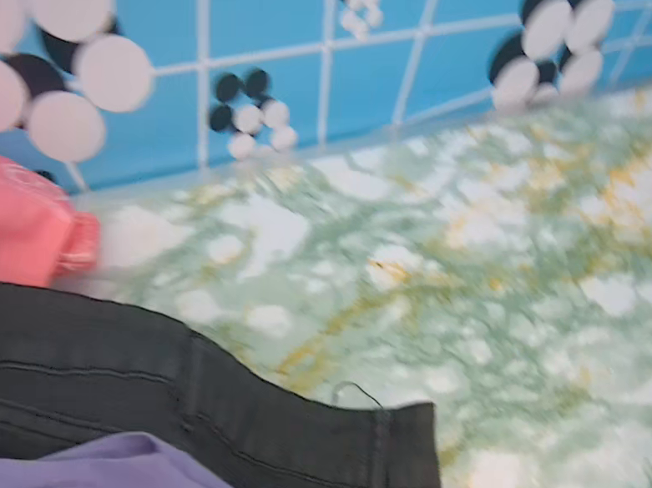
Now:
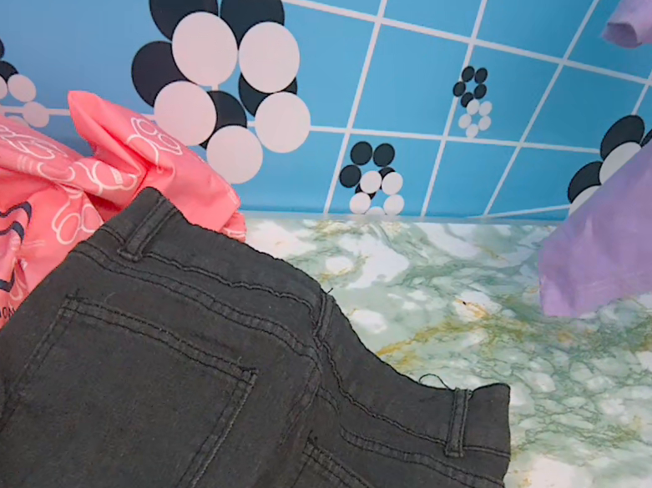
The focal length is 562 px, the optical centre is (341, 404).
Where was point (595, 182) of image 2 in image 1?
[518, 54]
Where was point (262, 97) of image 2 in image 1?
[76, 48]
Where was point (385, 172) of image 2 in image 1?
[262, 103]
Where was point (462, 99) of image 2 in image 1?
out of view
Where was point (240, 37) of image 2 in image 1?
out of view
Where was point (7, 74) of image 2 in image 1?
out of view
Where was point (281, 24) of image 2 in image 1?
out of view
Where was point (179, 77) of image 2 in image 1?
out of view
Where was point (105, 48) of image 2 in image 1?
out of view
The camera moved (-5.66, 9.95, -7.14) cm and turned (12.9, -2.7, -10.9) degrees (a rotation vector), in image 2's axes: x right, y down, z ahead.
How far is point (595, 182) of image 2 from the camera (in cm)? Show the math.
Match in image 1: (518, 54)
Lens distortion: small, but non-square pixels can throw off triangulation
Estimated depth: about 70.7 cm
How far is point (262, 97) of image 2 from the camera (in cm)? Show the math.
Match in image 1: (76, 48)
Lens distortion: small, but non-square pixels can throw off triangulation
Estimated depth: about 53.7 cm
